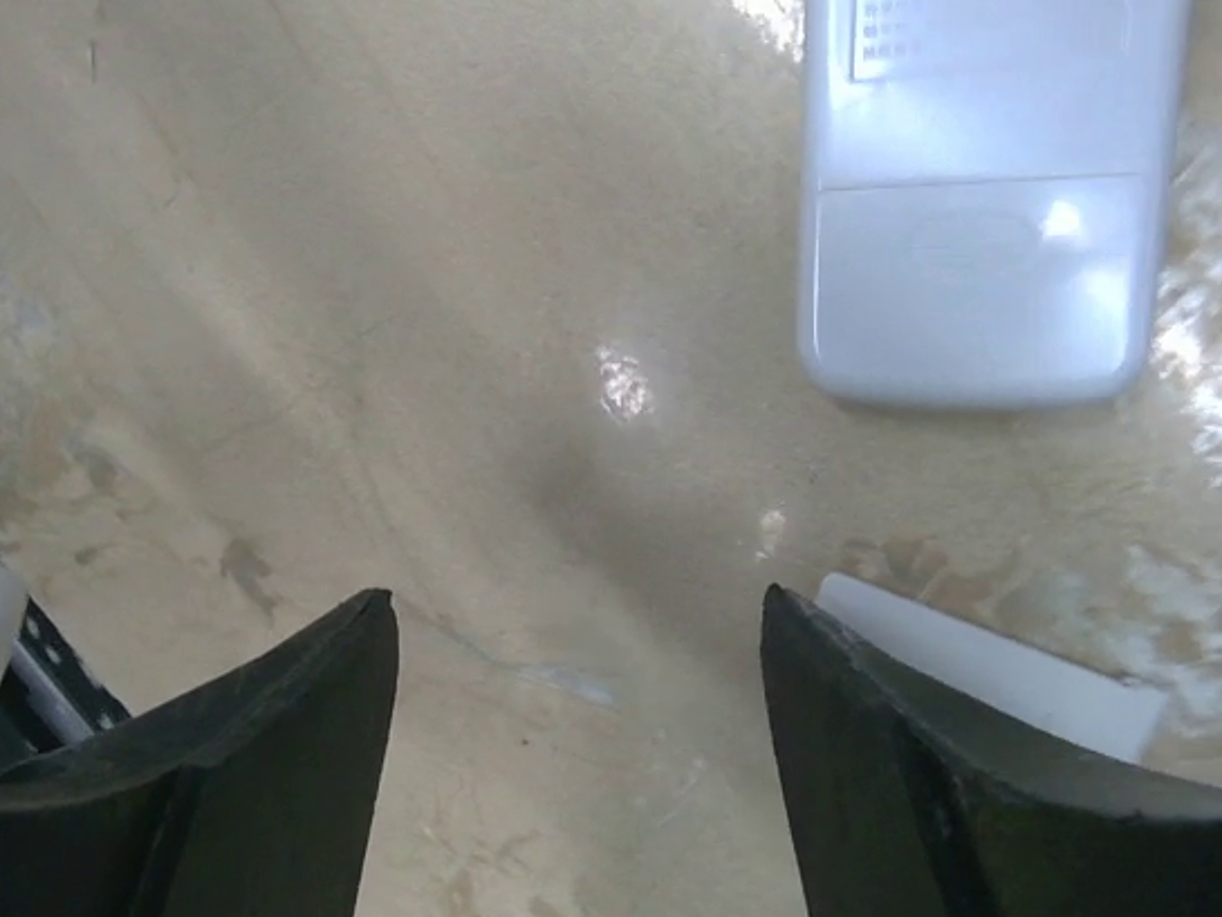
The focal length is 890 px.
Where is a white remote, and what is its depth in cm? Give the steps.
Pixel: (994, 88)
Edge pixels: (805, 170), (1168, 180)
Apparent size = sqrt((1168 - 805)^2 + (180 - 170)^2) = 363 px
Real size ≈ 5.2 cm
Distance = focal length * real size / apparent size = 890 * 5.2 / 363 = 12.7 cm
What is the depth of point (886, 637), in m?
0.170
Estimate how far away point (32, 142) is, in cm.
23.0
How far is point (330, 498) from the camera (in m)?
0.215
